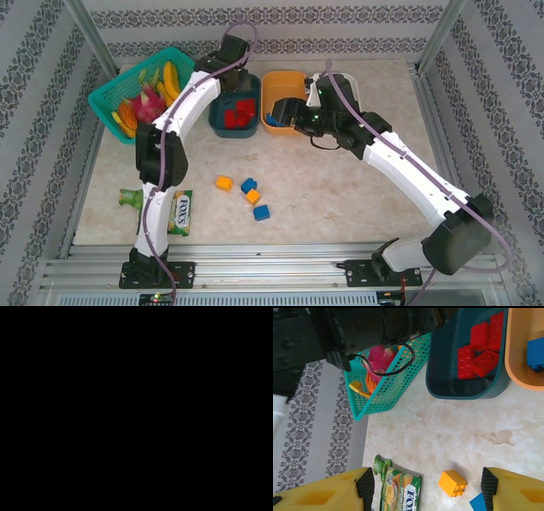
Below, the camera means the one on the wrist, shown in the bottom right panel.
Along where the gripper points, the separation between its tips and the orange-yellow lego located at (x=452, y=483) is 18 centimeters.
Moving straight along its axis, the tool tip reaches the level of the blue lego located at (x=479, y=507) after 13 centimeters.
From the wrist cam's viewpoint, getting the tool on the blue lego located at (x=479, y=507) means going down.
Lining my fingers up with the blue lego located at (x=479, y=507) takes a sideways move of 9 centimeters to the right.
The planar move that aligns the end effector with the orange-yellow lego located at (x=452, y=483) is 5 centimeters to the right and 21 centimeters down.
